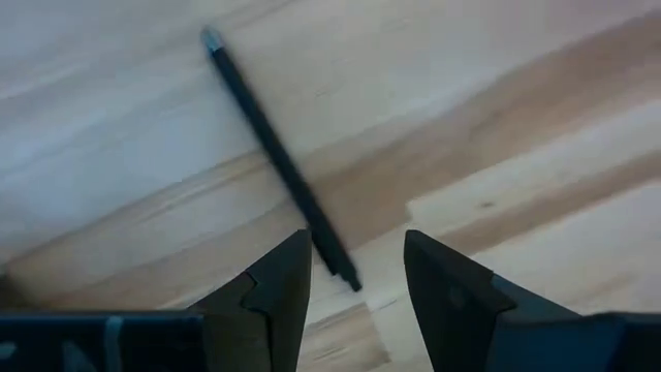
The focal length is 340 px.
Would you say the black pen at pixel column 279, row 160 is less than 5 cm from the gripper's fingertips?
no
